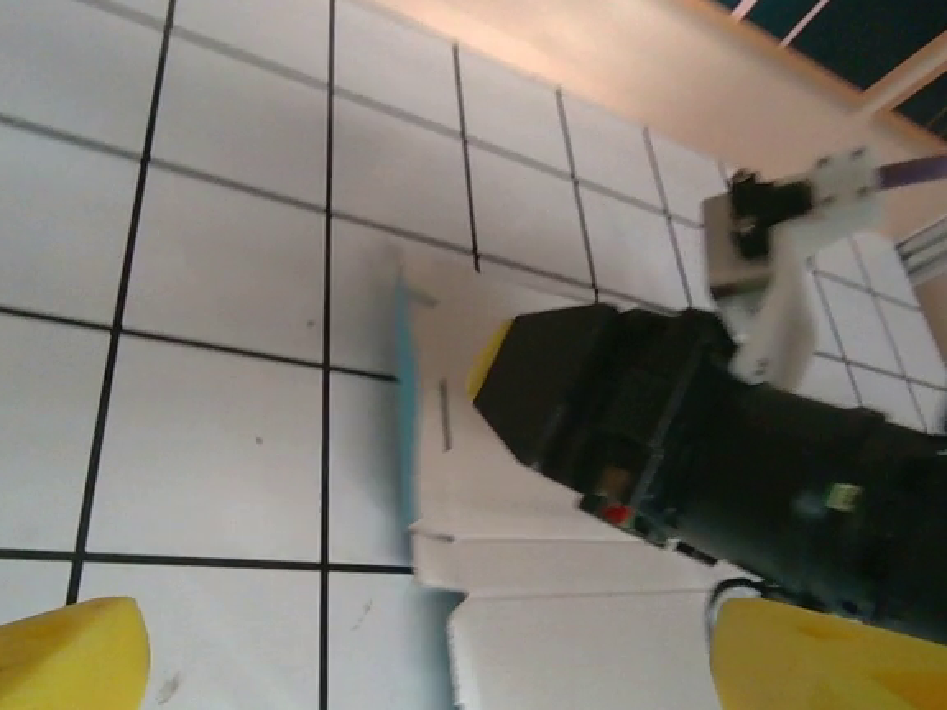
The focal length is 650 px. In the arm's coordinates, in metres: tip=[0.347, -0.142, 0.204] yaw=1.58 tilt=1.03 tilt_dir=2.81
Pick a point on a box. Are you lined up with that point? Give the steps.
Box: pixel (553, 668)
Spot straight below the gripper: (174, 691)
Offset right in the image ≈ 0.180 m
Offset up in the image ≈ 0.015 m
Image right, in the arm's axes = (cos(yaw), sin(yaw)) = (cos(1.58), sin(1.58)) = (-0.009, 1.000)
Image up, in the arm's axes = (-sin(yaw), cos(yaw)) = (-1.000, -0.009)
Move = offset right · image right + offset up · image up = 0.180 · (-0.009, 1.000) + 0.015 · (-1.000, -0.009) = (-0.017, 0.180) m
Goal = tip + move = (0.347, -0.142) + (-0.017, 0.180) = (0.330, 0.038) m
Length of the move = √((-0.017)² + 0.180²) = 0.181 m
Lined up (within 0.02 m)? 0.181 ≥ 0.02, so no
